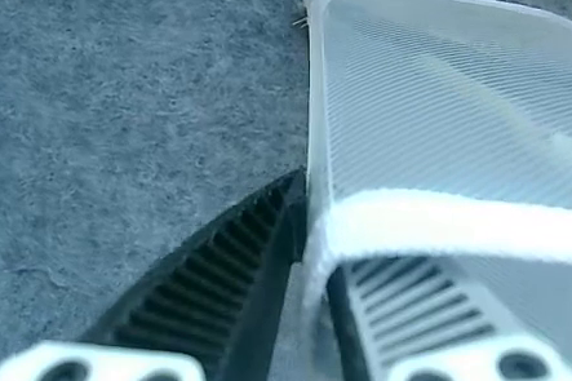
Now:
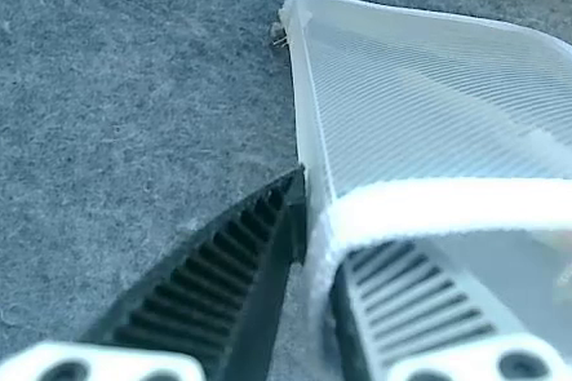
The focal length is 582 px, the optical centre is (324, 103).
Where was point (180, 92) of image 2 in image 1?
[237, 70]
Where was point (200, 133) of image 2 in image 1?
[255, 113]
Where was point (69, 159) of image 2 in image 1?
[123, 128]
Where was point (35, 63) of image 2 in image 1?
[95, 31]
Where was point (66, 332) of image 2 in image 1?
[112, 297]
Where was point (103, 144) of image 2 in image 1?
[159, 116]
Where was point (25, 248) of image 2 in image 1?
[76, 212]
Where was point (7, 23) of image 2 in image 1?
out of view
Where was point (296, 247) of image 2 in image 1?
on the gripper
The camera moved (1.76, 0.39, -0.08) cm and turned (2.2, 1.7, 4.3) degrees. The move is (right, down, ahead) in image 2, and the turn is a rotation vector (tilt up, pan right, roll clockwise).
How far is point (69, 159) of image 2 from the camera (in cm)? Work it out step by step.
Match in image 1: (123, 128)
Lens distortion: small
Corrected for the turn = (123, 128) rotated by (-2.2, -1.7, -4.3) degrees = (106, 167)
Parallax in x = 106 − 69 = 37 px
Pixels from centre = 106 − 324 = -218 px
Depth = (focal length × move right − pixels from centre × move ahead) / parallax = (582 × 1.76 − (-218) × (-0.08)) / 37 = (1024.32 − 17.44) / 37 = 1006.88 / 37 = 27.2 cm
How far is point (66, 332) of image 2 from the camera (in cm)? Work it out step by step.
Match in image 1: (112, 297)
Lens distortion: small
Corrected for the turn = (112, 297) rotated by (-2.2, -1.7, -4.3) degrees = (105, 341)
Parallax in x = 105 − 66 = 39 px
Pixels from centre = 105 − 324 = -219 px
Depth = (focal length × move right − pixels from centre × move ahead) / parallax = (582 × 1.76 − (-219) × (-0.08)) / 39 = (1024.32 − 17.52) / 39 = 1006.8 / 39 = 25.8 cm
